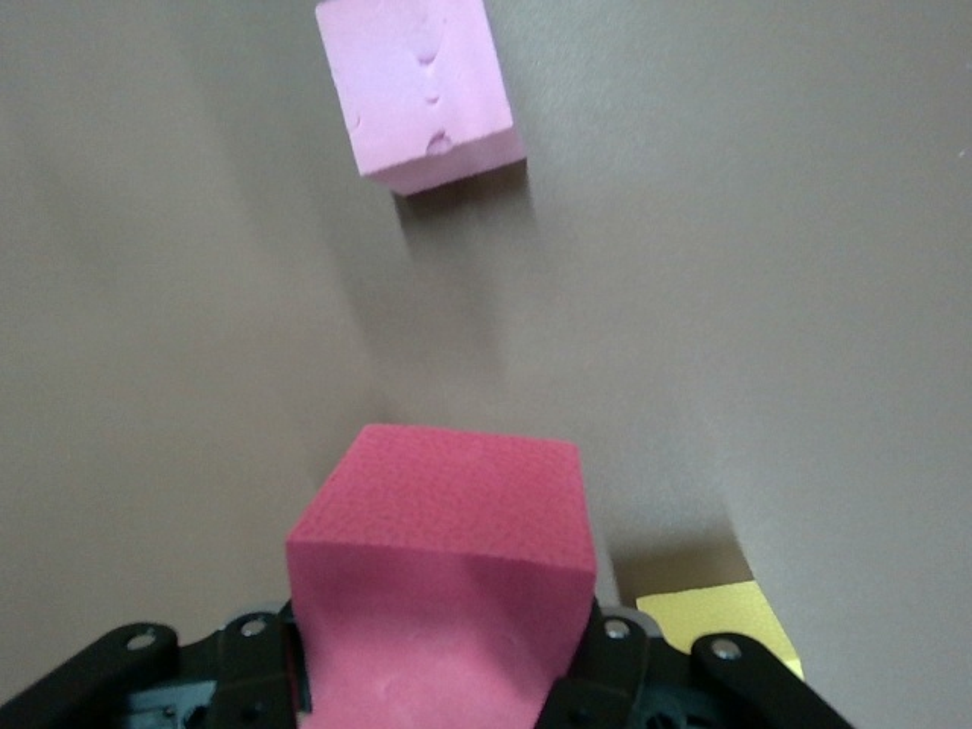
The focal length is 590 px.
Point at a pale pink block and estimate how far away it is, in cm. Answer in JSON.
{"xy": [416, 75], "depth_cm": 21.0}
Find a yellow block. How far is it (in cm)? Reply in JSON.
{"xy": [726, 608], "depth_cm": 27.4}
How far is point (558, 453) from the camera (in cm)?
14.2
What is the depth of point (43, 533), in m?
0.335
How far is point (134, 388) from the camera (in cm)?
31.1
